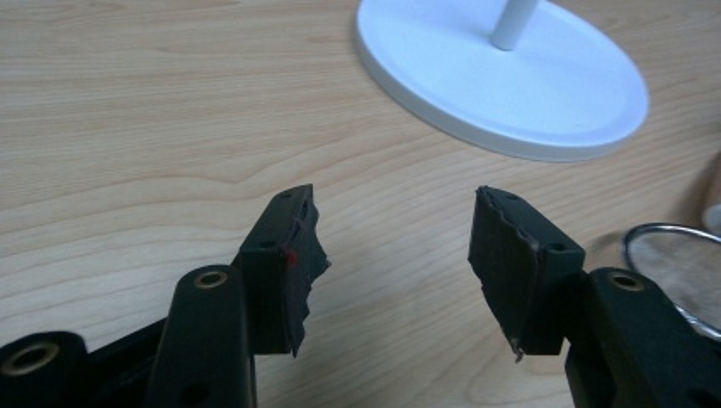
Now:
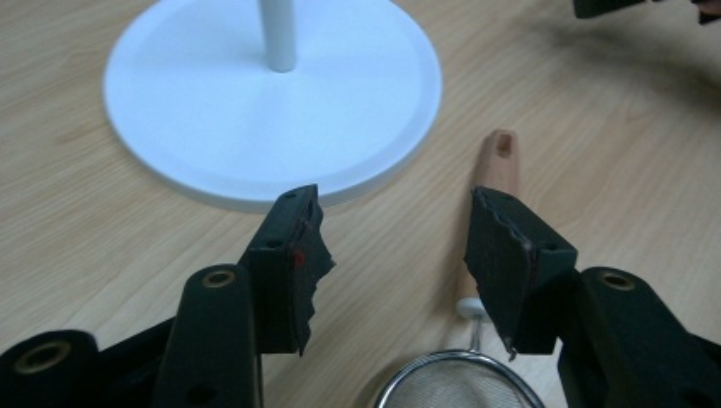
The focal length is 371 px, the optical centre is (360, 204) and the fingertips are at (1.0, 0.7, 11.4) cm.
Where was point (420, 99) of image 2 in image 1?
[624, 111]
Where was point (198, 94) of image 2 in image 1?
[429, 41]
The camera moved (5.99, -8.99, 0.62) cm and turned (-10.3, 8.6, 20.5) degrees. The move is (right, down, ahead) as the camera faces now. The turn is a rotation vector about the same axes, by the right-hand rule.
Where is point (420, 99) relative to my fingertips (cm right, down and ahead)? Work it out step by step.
Same point in image 1: (624, 111)
Lens distortion: small
With the camera's turn undone = (624, 111) rotated by (10.3, -8.6, -20.5) degrees = (507, -31)
Disparity in y = -31 - 99 = -130 px
Pixels from centre = -31 - 204 = -235 px
Depth = (focal length * move down - pixels from centre * move ahead) / disparity = (371 * (-8.99) - (-235) * 0.62) / (-130) = (-3335.29 - (-145.7)) / (-130) = -3189.59 / (-130) = 24.5 cm
Right of the camera = (x - centre x) * depth / focal length = (420 - 360) * 24.5 / 371 = 4.0 cm
Down from the camera = (y - centre y) * depth / focal length = (99 - 204) * 24.5 / 371 = -6.9 cm
From the fingertips = (right, down, depth) - fingertips = (4.0, -6.9, 24.5) - (1.0, 0.7, 11.4) = (3.0, -7.6, 13.1) cm
Between the fingers? no
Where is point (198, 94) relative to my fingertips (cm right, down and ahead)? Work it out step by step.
Same point in image 1: (429, 41)
Lens distortion: small
With the camera's turn undone = (429, 41) rotated by (10.3, -8.6, -20.5) degrees = (298, -50)
Disparity in y = -50 - 94 = -144 px
Pixels from centre = -50 - 204 = -254 px
Depth = (focal length * move down - pixels from centre * move ahead) / disparity = (371 * (-8.99) - (-254) * 0.62) / (-144) = (-3335.29 - (-157.48)) / (-144) = -3177.81 / (-144) = 22.1 cm
Right of the camera: about -9.8 cm
Down from the camera: about -6.6 cm
From the fingertips = (right, down, depth) - fingertips = (-9.8, -6.6, 22.1) - (1.0, 0.7, 11.4) = (-10.8, -7.3, 10.7) cm
Between the fingers? no
